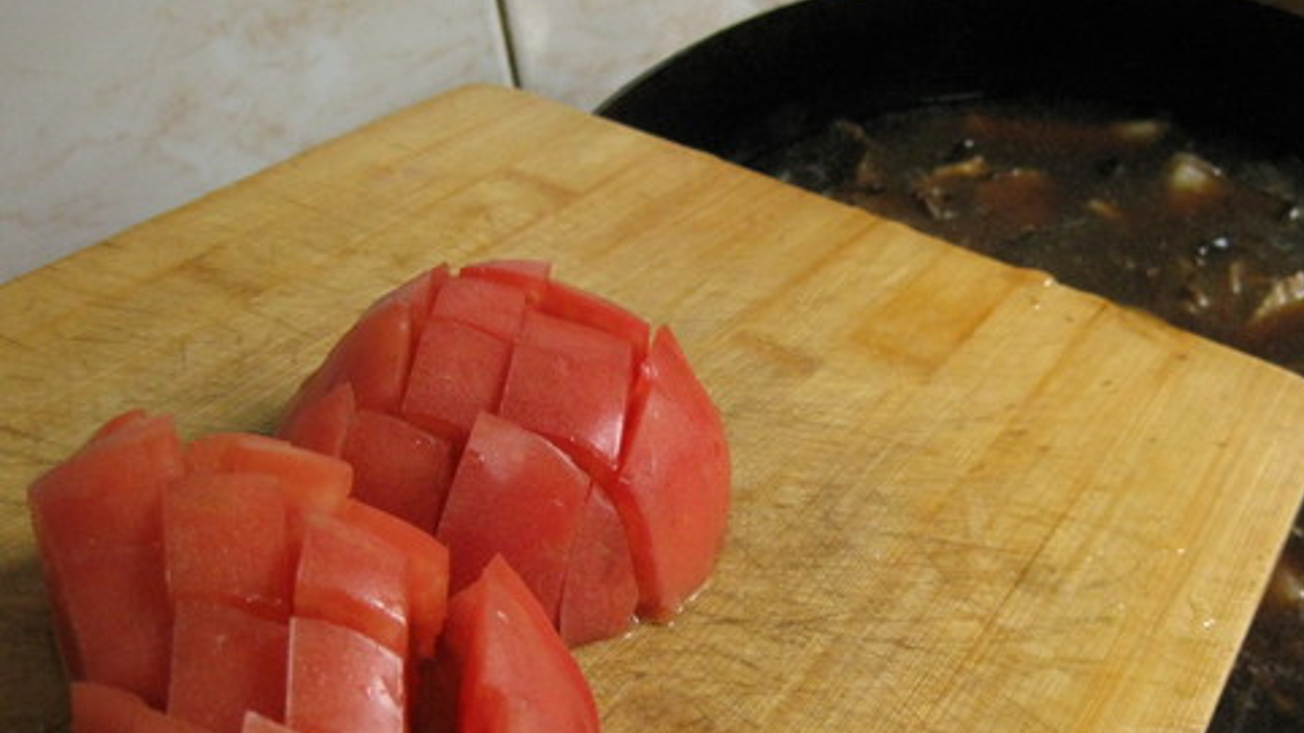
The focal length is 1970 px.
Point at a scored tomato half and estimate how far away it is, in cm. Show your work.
Pixel: (564, 412)
Edges: (347, 336), (720, 547)
Size in the image = sqrt((720 - 347)^2 + (547 - 336)^2) = 429 px
Physical size: about 7.5 cm
Depth = focal length * physical size / size in the image = 1970 * 7.5 / 429 = 34.4 cm
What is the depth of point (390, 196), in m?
0.43
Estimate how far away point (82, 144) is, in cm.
41.0
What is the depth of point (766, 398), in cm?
39.0
